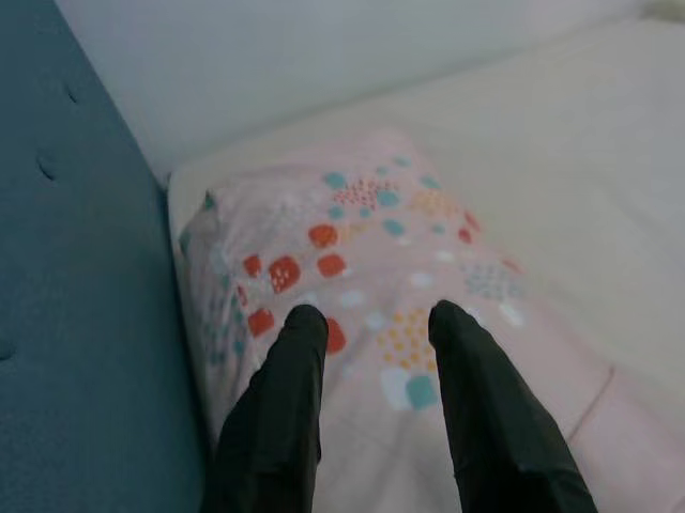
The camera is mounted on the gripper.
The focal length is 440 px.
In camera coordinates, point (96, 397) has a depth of 31cm.
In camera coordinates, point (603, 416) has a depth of 30cm.
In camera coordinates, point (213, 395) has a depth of 42cm.
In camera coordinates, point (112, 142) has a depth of 63cm.
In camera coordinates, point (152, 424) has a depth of 37cm.
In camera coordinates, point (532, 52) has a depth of 101cm.
